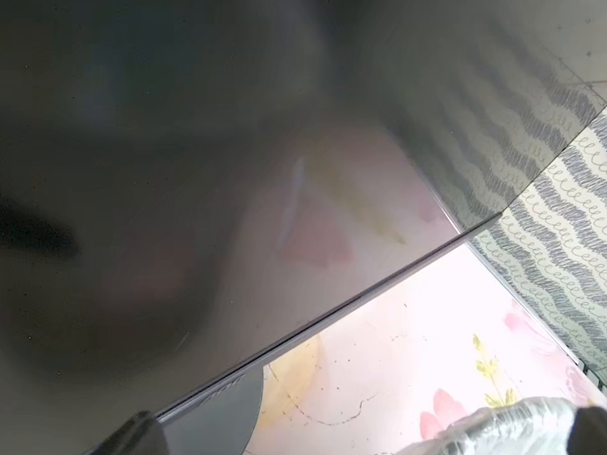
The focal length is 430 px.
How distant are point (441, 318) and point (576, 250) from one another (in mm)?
249

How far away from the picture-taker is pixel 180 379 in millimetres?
191

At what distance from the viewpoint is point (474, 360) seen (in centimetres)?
50.9

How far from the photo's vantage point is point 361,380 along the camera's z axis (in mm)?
445

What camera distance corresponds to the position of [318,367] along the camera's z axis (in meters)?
0.44

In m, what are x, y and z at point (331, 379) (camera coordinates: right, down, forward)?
(0.032, 0.140, 0.437)

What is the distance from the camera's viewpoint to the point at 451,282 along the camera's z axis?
0.56 meters

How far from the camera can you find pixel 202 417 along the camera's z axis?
376 millimetres

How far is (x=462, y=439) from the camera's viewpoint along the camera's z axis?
15.3 centimetres

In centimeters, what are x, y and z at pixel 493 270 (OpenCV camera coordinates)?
(32.0, 6.6, 68.3)

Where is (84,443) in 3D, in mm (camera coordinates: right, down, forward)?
(-78, 73, 178)

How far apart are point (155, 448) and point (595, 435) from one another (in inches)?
3.66

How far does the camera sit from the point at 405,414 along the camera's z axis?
0.44 m

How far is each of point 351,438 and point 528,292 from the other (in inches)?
16.62

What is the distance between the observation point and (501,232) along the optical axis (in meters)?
0.65

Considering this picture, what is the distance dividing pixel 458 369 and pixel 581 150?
31.6 cm

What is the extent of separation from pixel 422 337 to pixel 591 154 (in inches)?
12.63

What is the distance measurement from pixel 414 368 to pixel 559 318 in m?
0.34
